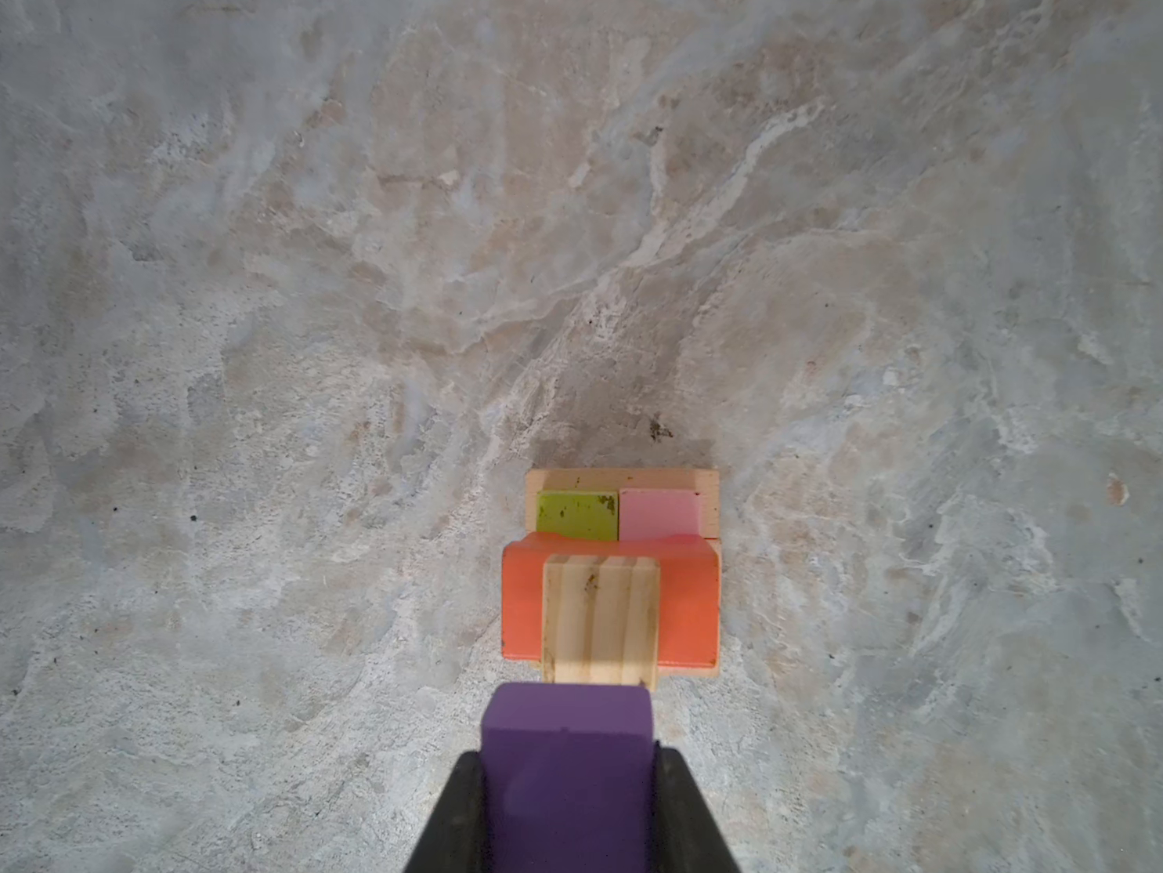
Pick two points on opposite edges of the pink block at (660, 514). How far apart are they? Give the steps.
Physical span ≈ 2.9 cm
Opposite edges: (619, 514), (699, 514)
Span in pixels = 699 - 619 = 80 px
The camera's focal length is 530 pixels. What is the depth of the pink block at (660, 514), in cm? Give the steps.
Depth = focal length * physical span / span in pixels = 530 * 2.9 / 80 = 19.2 cm
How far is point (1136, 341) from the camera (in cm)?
19.9
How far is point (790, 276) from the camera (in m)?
0.209
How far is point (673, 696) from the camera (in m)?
0.220
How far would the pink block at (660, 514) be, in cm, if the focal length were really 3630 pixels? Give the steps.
Depth = focal length * physical span / span in pixels = 3630 * 2.9 / 80 = 131.6 cm
